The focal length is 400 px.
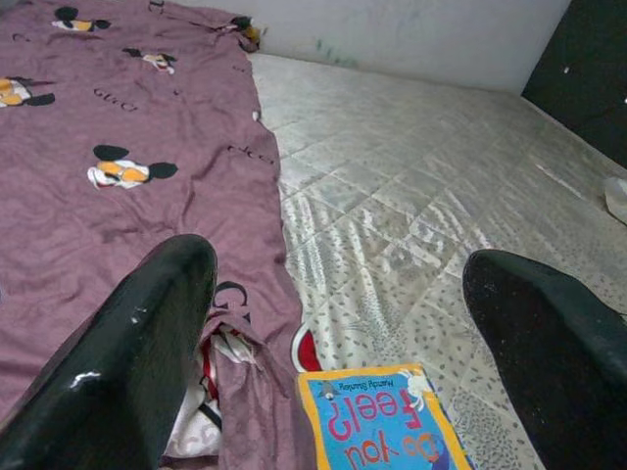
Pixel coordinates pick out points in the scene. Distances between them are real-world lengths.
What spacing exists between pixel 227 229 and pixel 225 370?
26.7 centimetres

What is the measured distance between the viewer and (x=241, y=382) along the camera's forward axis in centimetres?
33.1

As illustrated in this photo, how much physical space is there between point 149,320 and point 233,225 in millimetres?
516

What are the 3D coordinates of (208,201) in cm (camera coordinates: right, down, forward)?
(-17.0, -5.1, 61.5)

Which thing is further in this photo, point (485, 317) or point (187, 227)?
point (187, 227)

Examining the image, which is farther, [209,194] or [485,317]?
[209,194]

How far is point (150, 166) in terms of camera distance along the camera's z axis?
665 mm

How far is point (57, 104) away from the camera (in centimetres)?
74.6

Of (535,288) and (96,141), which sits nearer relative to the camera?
(535,288)

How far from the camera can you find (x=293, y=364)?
0.438m

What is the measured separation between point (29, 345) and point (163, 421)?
0.401 meters

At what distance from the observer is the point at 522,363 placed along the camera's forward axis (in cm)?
7.9

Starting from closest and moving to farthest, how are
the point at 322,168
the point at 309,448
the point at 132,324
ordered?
the point at 132,324
the point at 309,448
the point at 322,168

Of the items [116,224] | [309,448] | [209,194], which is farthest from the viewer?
[209,194]

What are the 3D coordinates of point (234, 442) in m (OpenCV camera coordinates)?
(-0.066, 0.166, 0.316)

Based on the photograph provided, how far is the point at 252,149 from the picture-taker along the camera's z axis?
77.4 cm

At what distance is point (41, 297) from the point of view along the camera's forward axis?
42.6cm

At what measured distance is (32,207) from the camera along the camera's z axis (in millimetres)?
533

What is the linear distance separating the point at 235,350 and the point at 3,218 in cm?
38.8

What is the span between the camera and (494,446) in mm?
433

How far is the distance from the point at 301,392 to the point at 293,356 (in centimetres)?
4.2

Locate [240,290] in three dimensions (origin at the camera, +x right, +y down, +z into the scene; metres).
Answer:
(-0.093, 0.067, 0.477)

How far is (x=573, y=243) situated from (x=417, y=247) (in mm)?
373
